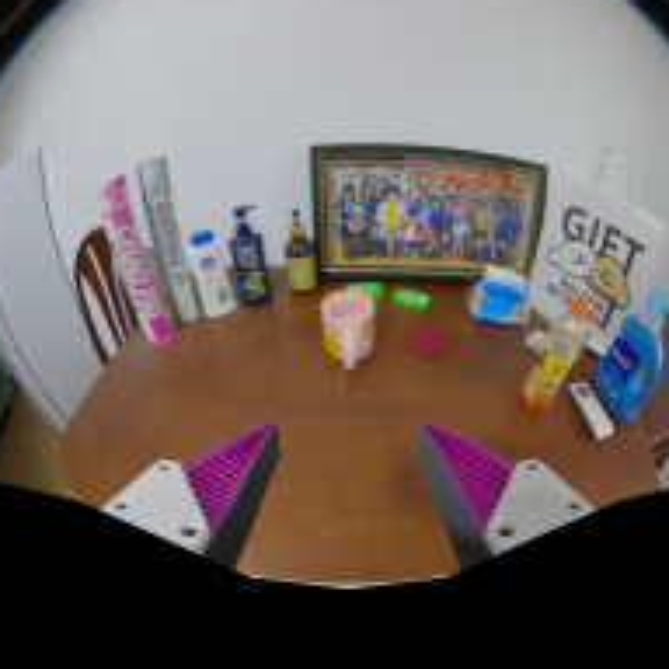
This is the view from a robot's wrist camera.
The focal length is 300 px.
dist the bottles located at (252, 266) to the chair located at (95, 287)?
29.1 inches
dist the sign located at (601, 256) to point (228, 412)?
31.5 inches
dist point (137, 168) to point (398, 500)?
29.9 inches
